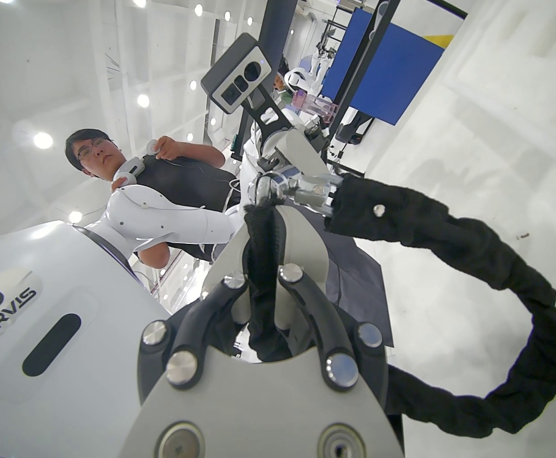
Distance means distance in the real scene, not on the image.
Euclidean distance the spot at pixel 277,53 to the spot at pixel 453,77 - 67.4 cm.
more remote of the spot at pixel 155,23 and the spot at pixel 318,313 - The spot at pixel 155,23.
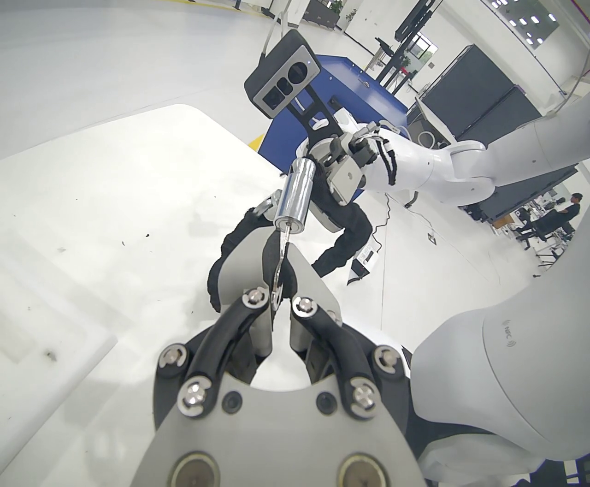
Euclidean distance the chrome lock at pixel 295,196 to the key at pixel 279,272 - 4.7 cm.
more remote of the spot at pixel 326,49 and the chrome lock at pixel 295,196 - The spot at pixel 326,49.
